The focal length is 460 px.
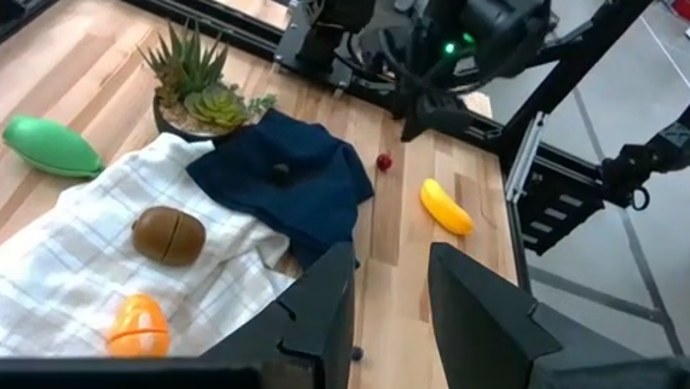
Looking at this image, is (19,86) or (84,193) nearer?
(84,193)

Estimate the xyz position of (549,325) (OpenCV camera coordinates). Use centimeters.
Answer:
(3.0, 1.9, 6.6)

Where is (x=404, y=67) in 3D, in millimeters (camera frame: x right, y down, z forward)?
(65, -137, 496)

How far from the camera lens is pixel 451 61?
47.8cm

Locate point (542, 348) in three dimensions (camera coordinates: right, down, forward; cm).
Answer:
(2.6, 2.0, 6.0)

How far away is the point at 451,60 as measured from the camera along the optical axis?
0.478 meters

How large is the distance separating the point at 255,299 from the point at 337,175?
0.623 ft

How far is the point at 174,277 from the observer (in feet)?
1.457

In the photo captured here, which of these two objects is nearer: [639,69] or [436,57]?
[436,57]

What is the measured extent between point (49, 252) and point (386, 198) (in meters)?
0.400

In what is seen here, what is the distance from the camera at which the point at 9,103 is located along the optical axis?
516 millimetres

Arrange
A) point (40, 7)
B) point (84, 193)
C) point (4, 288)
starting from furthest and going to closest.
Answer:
point (40, 7) → point (84, 193) → point (4, 288)

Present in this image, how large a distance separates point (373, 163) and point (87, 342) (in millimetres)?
431

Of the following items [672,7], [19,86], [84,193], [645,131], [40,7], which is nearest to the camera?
[84,193]

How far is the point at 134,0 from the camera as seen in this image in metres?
0.703

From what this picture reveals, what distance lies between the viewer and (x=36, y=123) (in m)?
0.460

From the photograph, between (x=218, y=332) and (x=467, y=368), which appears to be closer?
(x=467, y=368)

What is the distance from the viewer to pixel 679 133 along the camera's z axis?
0.753m

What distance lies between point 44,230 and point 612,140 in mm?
3459

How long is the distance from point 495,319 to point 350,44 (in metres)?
0.716

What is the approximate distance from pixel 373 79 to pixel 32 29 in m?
0.490

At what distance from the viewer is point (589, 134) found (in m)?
3.033

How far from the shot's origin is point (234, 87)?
0.561 meters
